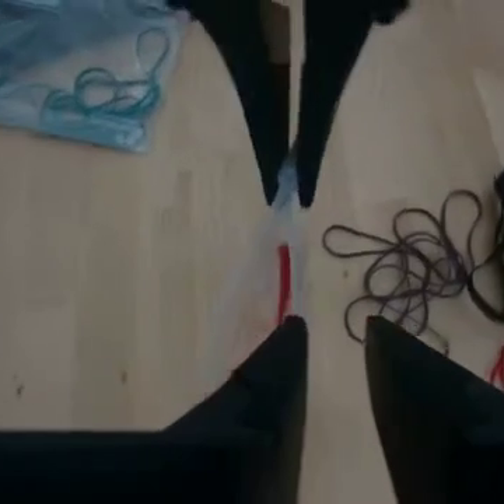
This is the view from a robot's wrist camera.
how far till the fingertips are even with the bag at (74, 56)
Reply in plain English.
Ignoring sideways offset, the bag at (74, 56) is ahead of the fingertips along the gripper's axis by 31.8 cm.
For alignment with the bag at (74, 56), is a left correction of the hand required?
Yes.
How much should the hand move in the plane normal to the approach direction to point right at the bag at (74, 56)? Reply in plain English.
The sideways and vertical offset from the gripper's axis to the bag at (74, 56) is 19.9 cm left and 8.4 cm up.
